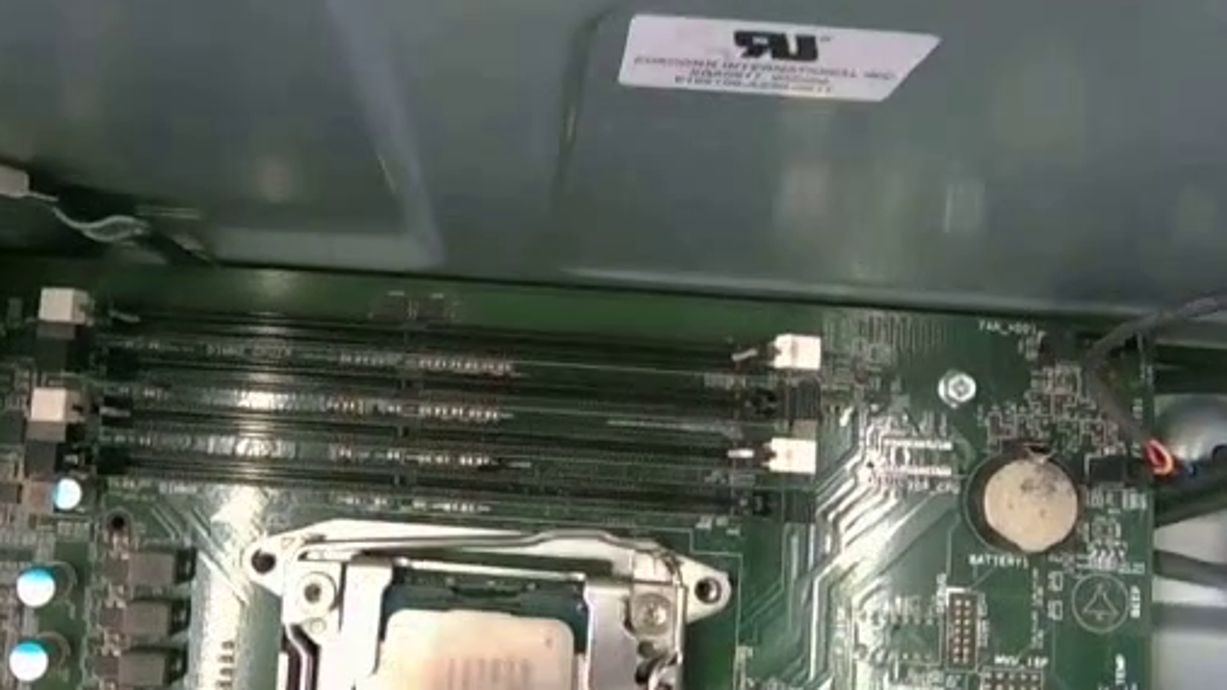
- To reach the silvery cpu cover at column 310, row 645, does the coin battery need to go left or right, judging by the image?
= left
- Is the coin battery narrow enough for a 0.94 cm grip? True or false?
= False.
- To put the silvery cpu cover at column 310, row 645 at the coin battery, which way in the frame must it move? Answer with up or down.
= up
